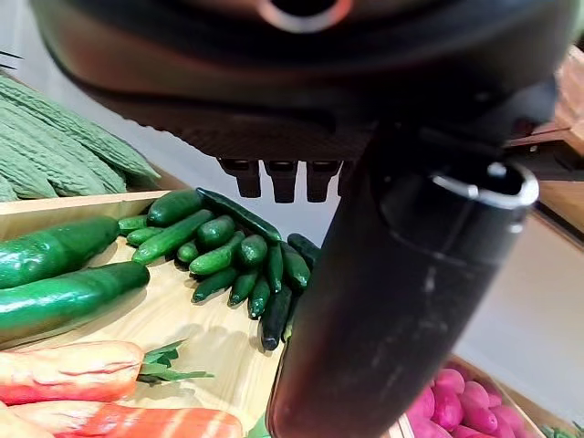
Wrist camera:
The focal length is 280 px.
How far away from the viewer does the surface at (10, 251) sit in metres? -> 0.204 m
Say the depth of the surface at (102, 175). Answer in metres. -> 0.425 m
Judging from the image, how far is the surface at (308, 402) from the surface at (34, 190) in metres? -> 0.384 m
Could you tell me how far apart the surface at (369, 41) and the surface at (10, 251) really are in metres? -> 0.285 m
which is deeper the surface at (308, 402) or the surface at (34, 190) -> the surface at (34, 190)
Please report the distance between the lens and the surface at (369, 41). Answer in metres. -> 0.043 m
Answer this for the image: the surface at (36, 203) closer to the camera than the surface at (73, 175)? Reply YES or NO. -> YES
